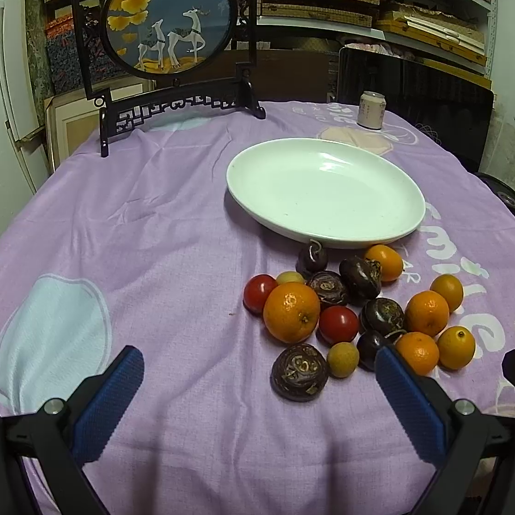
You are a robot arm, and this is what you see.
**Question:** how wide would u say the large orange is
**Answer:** 0.042 m

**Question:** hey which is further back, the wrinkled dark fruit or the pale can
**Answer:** The pale can

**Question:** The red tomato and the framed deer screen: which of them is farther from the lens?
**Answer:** The framed deer screen

